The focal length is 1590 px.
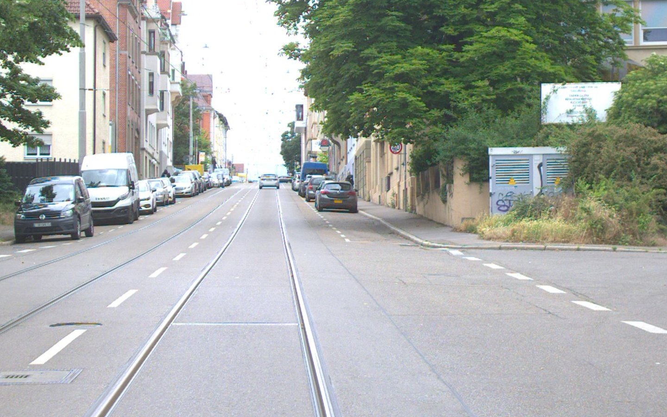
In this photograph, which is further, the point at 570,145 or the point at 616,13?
the point at 616,13

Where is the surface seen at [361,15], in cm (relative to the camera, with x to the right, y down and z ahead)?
(93, -622, 5155)

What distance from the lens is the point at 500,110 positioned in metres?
50.4

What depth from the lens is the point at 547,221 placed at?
41.3 metres

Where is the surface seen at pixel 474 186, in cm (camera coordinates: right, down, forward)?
(433, -66, 4897)

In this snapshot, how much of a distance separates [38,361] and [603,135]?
108 ft

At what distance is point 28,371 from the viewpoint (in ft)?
41.7

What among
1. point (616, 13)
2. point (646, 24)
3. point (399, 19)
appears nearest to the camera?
point (399, 19)

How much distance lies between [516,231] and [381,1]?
19.6 metres

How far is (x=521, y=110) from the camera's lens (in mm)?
52733

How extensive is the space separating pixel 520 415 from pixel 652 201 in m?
31.2

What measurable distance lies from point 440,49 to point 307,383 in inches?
1557

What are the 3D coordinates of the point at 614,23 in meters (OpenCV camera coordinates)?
(9.40, -6.14, 53.23)

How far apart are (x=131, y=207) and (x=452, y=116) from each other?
41.5 feet

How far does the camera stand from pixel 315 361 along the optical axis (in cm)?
1350

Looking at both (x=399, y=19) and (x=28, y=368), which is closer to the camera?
(x=28, y=368)

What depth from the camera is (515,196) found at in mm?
46458

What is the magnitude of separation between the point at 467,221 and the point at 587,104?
16.7 feet

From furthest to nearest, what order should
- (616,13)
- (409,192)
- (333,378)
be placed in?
(409,192) → (616,13) → (333,378)

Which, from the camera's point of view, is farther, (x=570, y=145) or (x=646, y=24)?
(x=646, y=24)

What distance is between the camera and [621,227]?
1587 inches

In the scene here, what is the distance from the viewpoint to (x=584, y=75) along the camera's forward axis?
5342cm

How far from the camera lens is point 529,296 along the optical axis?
73.8 ft
